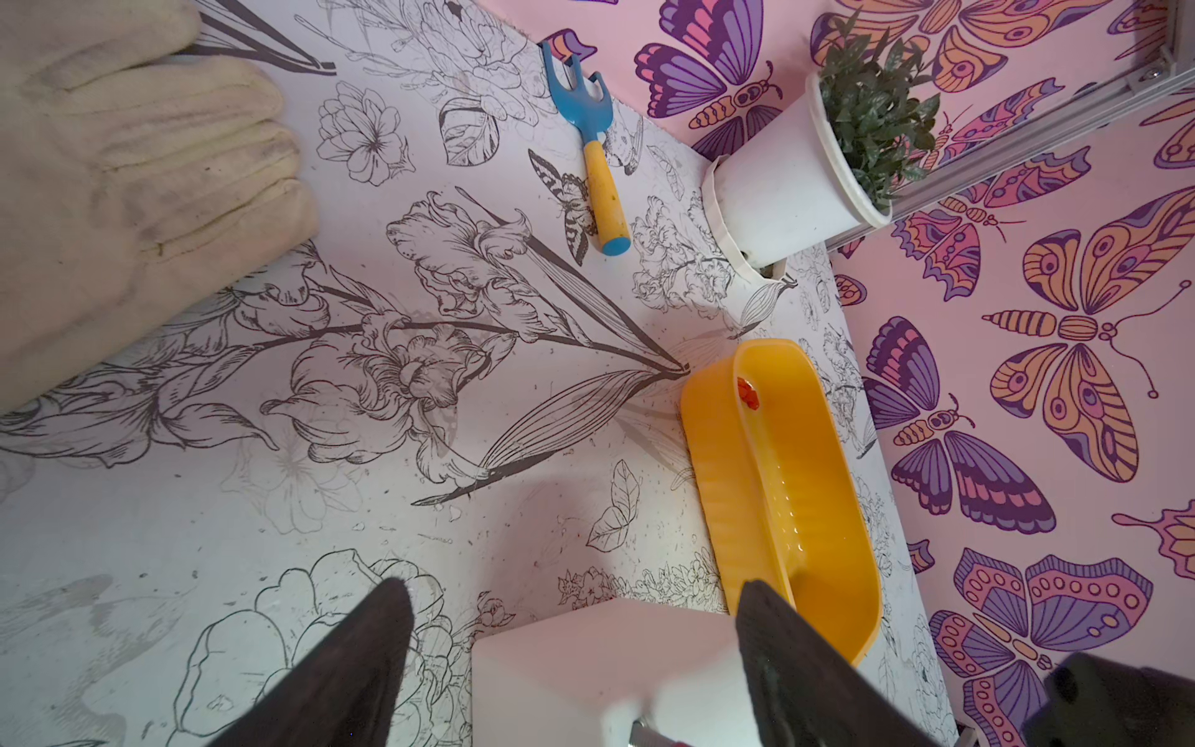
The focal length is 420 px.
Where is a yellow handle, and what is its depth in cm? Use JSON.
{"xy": [604, 193], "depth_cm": 36.0}
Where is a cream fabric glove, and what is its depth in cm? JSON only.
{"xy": [155, 198], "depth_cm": 17.8}
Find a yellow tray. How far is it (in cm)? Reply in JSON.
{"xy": [790, 509], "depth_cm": 43.4}
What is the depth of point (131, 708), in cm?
14.5
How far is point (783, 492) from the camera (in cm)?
43.8
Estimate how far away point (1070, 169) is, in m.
0.573
